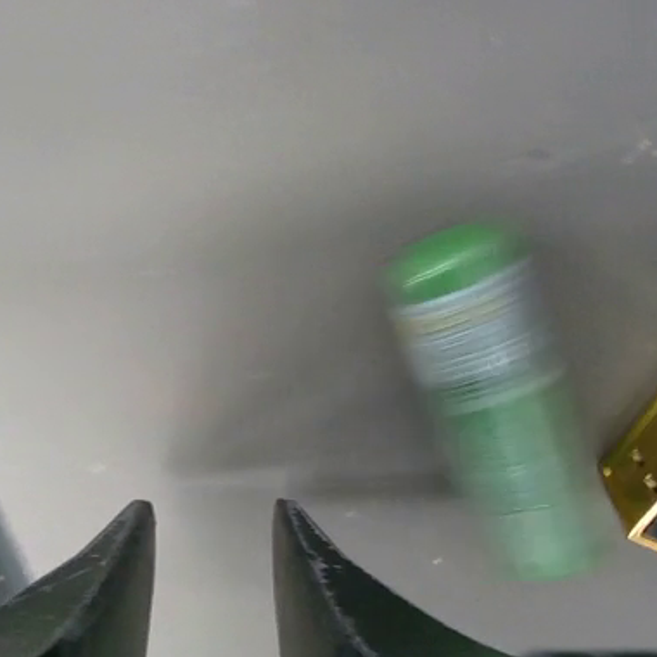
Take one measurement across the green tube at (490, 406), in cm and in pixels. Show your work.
Physical size: about 2.4 cm
Edge pixels: (442, 421), (563, 386)
Size in the image = sqrt((563 - 442)^2 + (421 - 386)^2) = 126 px
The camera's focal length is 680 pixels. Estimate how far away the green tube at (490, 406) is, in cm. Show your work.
Depth = focal length * physical size / size in the image = 680 * 2.4 / 126 = 13.0 cm
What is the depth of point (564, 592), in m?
0.154
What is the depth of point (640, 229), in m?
0.115
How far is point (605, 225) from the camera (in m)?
0.115
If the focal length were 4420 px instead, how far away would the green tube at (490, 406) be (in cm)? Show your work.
Depth = focal length * physical size / size in the image = 4420 * 2.4 / 126 = 84.2 cm
